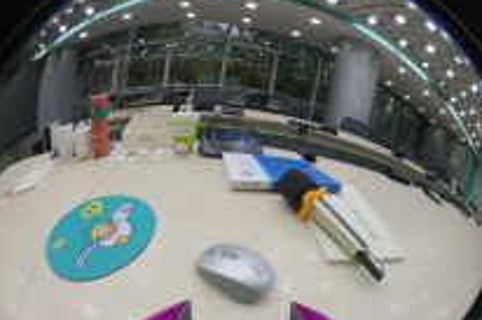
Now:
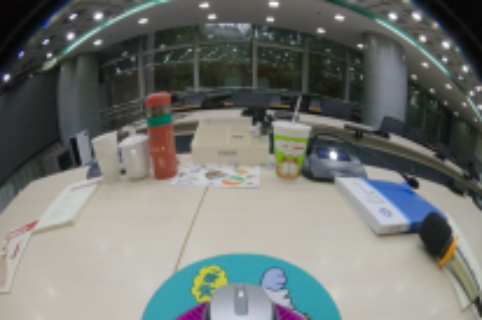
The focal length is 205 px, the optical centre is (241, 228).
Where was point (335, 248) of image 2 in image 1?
[183, 195]
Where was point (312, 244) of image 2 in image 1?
[167, 192]
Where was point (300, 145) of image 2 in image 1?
[188, 128]
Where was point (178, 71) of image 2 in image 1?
[154, 64]
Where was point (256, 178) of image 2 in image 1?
[158, 155]
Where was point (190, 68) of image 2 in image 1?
[163, 64]
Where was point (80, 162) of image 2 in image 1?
[51, 148]
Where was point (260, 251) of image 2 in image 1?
[129, 194]
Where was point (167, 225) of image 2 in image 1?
[86, 183]
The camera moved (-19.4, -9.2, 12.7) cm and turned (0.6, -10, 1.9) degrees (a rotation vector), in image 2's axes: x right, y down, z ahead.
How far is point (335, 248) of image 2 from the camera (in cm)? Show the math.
Same point in image 1: (183, 195)
Lens distortion: too large to triangulate
Estimated depth ~ 29.1 cm
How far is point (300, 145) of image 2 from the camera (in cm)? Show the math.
Same point in image 1: (188, 128)
Lens distortion: too large to triangulate
Estimated depth ~ 41.0 cm
